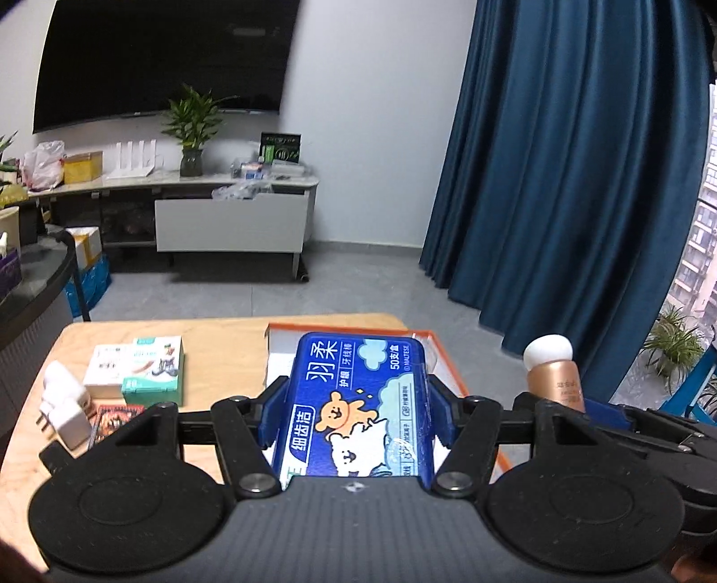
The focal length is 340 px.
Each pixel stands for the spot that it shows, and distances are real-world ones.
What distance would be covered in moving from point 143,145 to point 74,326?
1301 millimetres

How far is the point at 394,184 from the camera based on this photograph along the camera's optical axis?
1.751 metres

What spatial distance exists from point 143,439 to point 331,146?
1.728 m

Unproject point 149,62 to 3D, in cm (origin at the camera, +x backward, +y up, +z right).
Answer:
(-102.3, 114.8, -97.7)

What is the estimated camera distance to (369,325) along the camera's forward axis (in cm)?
56.6

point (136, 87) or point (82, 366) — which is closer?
point (82, 366)

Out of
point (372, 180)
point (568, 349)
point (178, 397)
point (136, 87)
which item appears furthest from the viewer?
point (372, 180)

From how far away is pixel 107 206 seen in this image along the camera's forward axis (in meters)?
1.110

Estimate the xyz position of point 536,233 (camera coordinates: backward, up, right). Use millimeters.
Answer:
(-1150, 286, 697)

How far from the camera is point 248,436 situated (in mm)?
79

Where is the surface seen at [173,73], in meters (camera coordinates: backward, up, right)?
(-1.099, 1.085, -0.857)

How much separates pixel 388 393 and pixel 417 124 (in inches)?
70.75

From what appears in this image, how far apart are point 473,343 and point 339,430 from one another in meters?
1.297

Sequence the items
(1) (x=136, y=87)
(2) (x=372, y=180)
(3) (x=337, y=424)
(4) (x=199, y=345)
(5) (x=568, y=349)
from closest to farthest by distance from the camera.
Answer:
(3) (x=337, y=424), (5) (x=568, y=349), (4) (x=199, y=345), (1) (x=136, y=87), (2) (x=372, y=180)

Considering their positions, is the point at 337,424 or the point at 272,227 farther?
the point at 272,227

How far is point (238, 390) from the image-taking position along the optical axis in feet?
1.246

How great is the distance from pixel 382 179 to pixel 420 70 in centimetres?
66.1

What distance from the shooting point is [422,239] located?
1985 mm

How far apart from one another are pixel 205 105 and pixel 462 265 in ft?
4.532

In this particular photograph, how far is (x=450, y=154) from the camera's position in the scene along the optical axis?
5.154 ft

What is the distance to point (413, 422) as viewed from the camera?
119 millimetres

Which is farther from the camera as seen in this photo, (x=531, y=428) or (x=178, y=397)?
(x=178, y=397)

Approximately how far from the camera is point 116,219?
116.6 cm
